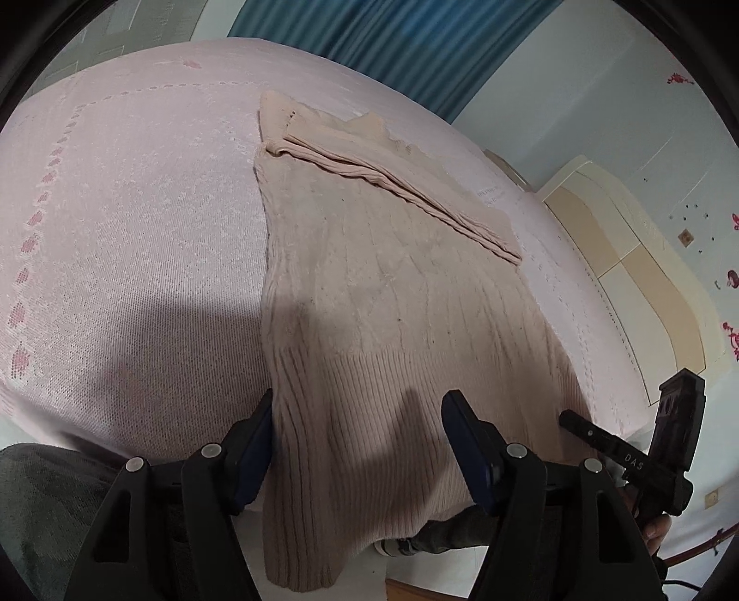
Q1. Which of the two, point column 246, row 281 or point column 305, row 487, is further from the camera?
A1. Point column 246, row 281.

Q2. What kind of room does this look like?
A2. A bedroom

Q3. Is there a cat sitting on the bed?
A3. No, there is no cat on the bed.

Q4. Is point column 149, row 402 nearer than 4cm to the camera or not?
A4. nope

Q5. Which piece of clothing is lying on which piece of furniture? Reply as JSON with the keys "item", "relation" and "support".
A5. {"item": "beige knitted sweater", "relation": "on", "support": "bed"}

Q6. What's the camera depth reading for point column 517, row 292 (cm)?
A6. The depth is 29.8cm.

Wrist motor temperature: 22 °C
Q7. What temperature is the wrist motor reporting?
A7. 22 °C

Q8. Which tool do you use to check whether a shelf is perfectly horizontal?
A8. A spirit level

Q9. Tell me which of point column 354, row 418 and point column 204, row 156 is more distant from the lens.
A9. Looks like point column 204, row 156.

